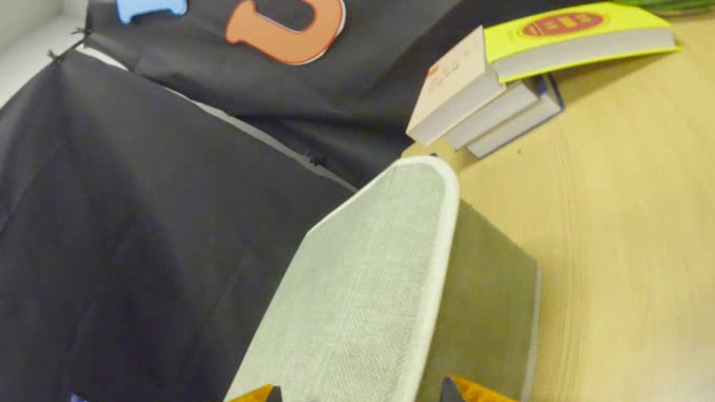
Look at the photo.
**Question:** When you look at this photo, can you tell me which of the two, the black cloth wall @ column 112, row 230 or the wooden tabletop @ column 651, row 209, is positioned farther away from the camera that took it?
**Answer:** the black cloth wall

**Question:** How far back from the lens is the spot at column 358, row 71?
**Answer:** 79.0 centimetres

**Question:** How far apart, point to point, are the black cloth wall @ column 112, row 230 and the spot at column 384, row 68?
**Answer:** 87.0 centimetres

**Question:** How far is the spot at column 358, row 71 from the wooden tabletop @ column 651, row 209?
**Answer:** 72.7 centimetres

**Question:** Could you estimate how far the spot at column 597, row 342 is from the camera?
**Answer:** 17.8 centimetres

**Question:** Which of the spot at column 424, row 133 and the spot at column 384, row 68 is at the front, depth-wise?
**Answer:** the spot at column 424, row 133

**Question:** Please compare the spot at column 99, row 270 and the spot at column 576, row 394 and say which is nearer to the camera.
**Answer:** the spot at column 576, row 394

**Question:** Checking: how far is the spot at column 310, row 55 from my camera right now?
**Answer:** 79.2 centimetres

